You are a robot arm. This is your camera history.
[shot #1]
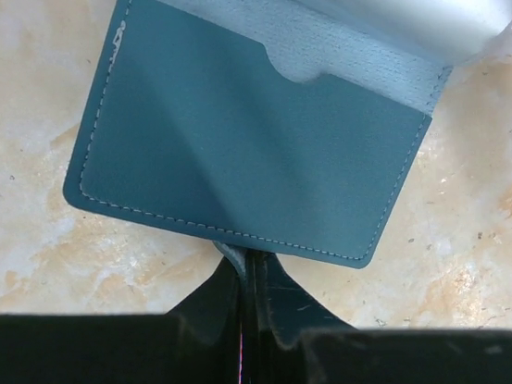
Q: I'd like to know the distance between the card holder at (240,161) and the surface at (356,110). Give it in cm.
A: About 3.9 cm.
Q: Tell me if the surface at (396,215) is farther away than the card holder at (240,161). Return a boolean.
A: True
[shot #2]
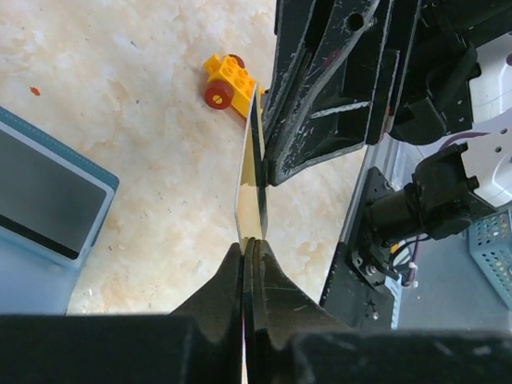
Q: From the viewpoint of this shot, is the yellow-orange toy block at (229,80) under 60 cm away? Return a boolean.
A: True
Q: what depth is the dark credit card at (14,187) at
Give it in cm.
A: About 22.9 cm.
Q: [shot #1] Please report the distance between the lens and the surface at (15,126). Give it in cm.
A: About 12.8 cm.
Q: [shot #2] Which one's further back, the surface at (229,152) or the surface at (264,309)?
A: The surface at (229,152).
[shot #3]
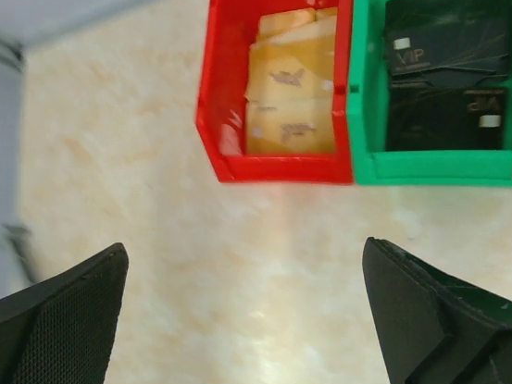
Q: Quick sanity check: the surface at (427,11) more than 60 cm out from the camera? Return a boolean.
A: False
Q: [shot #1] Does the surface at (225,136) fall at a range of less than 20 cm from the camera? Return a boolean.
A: True
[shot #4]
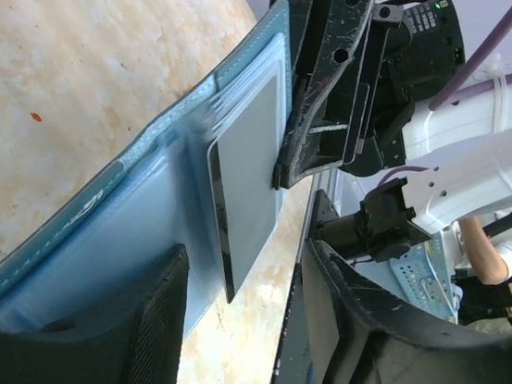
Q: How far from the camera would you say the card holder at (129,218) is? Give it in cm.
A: About 10.6 cm.
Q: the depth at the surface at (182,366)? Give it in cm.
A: About 29.6 cm.
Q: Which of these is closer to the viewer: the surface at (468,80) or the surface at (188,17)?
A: The surface at (468,80).
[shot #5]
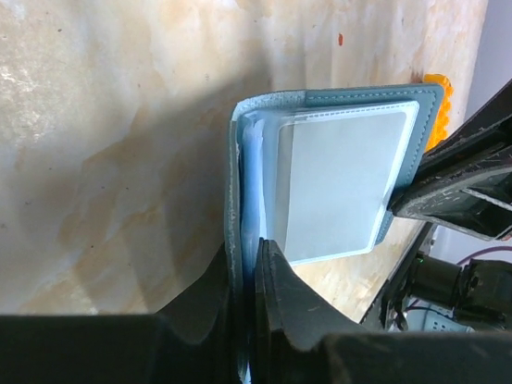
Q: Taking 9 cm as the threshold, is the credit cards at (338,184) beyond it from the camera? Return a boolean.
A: True
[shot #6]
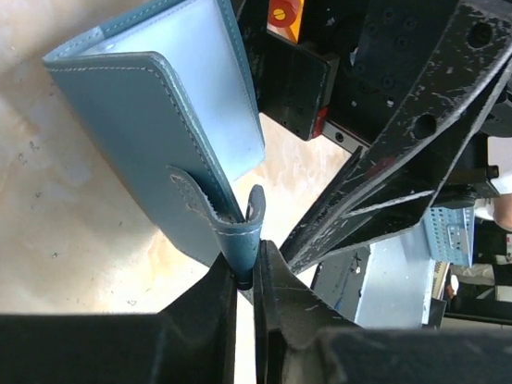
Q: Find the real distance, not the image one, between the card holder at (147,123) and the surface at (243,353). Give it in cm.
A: About 20.5 cm.
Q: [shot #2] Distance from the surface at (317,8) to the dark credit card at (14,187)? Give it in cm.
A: About 19.3 cm.
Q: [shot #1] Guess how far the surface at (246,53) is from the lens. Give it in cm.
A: About 10.6 cm.
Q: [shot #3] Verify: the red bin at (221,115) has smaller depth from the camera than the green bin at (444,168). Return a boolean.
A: False
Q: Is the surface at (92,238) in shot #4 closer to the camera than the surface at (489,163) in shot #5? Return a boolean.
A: True
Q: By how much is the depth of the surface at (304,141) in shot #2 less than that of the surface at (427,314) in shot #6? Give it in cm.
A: 73.3 cm.
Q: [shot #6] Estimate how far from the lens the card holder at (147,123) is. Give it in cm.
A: About 13.5 cm.
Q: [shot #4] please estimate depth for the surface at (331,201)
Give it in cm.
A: About 68.6 cm.
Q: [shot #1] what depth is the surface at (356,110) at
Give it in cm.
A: About 11.9 cm.
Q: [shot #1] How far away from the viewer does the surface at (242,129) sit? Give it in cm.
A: About 10.9 cm.
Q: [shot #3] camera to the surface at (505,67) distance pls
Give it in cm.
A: About 29.9 cm.
